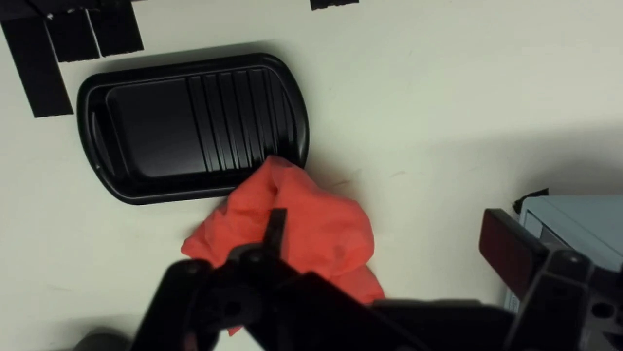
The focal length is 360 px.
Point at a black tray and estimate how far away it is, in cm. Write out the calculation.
Location: (185, 123)
Edges: (82, 144), (306, 116)
Apparent size = √((306 - 82)² + (144 - 116)²) = 226 px
True size ≈ 25.7 cm
Distance from the camera = focal length · true size / apparent size = 360 · 25.7 / 226 = 40.9 cm
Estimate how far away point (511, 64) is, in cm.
38.5
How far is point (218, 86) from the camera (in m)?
0.402
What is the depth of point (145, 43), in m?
0.395
